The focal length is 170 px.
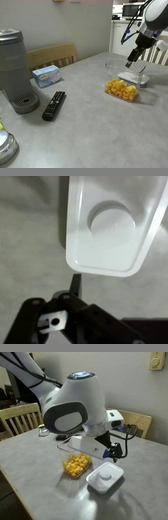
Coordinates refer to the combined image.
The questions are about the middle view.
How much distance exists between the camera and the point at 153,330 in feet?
0.277

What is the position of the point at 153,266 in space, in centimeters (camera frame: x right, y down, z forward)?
(11.5, 1.0, 27.4)

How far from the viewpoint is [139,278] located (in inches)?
11.62

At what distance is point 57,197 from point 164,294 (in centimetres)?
25.6

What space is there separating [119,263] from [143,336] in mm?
204

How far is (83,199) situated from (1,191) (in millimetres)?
103

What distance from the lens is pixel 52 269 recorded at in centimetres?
30.2

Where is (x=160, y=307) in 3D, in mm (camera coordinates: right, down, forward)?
(157, 99, 342)

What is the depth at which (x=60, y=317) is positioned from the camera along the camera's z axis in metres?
0.115

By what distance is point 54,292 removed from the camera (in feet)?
1.108

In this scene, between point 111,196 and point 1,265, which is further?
point 1,265

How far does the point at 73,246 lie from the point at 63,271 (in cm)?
6.2

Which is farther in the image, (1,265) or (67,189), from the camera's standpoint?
(1,265)

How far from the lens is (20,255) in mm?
288

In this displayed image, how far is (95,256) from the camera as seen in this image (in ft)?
0.874

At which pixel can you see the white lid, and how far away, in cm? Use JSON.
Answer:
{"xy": [108, 255], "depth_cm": 26.3}

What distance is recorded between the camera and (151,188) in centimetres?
19.9

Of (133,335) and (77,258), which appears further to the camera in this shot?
(77,258)
